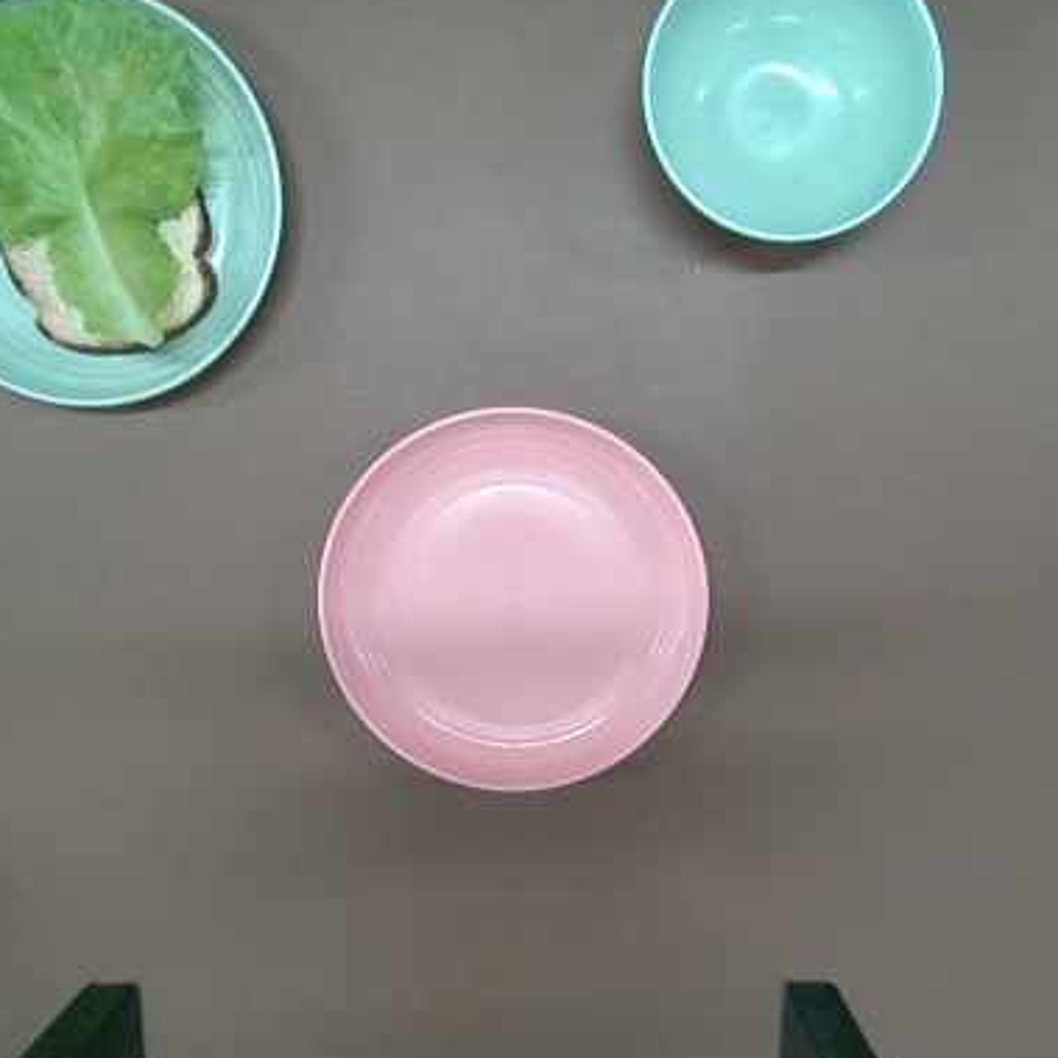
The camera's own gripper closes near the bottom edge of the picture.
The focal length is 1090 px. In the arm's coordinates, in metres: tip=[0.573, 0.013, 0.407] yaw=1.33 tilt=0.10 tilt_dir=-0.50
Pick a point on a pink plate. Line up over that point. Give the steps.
Pink plate: pixel (515, 593)
Going straight down, the gripper lands at: (534, 570)
Gap right in the image ≈ -0.010 m
Gap up in the image ≈ -0.012 m
Image right, in the arm's axes = (cos(yaw), sin(yaw)) = (cos(1.33), sin(1.33)) = (0.238, 0.971)
Image up, in the arm's axes = (-sin(yaw), cos(yaw)) = (-0.971, 0.238)
Move = gap right × image right + gap up × image up = -0.010 × (0.238, 0.971) + (-0.012) × (-0.971, 0.238) = (0.009, -0.013) m
New position = tip + move = (0.573, 0.013) + (0.009, -0.013) = (0.582, 0.000) m
Length of the move = √(0.009² + (-0.013)²) = 0.016 m
Lined up already (within 0.02 m)? 0.016 < 0.02, so yes
